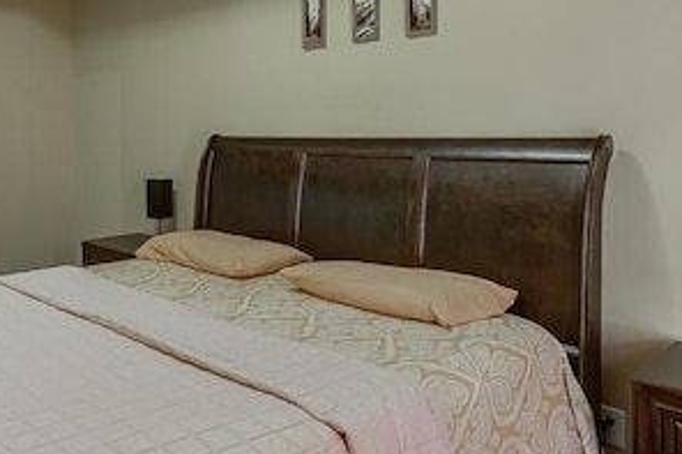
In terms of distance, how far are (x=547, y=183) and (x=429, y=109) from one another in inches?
27.3

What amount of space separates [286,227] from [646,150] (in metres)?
1.55

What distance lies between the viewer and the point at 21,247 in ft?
15.7

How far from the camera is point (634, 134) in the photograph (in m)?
2.63

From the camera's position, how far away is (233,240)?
329 centimetres

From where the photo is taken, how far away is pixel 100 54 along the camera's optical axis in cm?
470

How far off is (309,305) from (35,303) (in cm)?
101

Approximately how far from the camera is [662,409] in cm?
219

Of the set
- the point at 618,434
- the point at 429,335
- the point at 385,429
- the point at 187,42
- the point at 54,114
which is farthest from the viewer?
the point at 54,114

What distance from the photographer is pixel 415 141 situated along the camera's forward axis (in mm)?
2948

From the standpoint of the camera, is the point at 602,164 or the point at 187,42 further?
the point at 187,42

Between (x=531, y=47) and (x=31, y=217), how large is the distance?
12.1 ft

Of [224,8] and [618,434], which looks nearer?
[618,434]

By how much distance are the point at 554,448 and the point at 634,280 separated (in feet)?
2.44

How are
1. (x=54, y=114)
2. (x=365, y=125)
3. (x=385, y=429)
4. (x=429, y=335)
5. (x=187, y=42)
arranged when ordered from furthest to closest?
1. (x=54, y=114)
2. (x=187, y=42)
3. (x=365, y=125)
4. (x=429, y=335)
5. (x=385, y=429)

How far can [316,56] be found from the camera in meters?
3.44

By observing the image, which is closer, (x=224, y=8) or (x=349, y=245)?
(x=349, y=245)

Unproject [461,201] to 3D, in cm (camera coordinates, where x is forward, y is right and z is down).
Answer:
(280, 45, -11)

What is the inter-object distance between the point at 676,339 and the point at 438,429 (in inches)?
47.9

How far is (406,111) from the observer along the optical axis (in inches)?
125

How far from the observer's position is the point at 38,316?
7.36 ft

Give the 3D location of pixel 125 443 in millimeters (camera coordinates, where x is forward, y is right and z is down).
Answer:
(1383, -440, 434)

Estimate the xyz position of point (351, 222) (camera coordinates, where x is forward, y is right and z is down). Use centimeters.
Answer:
(312, 3, -3)
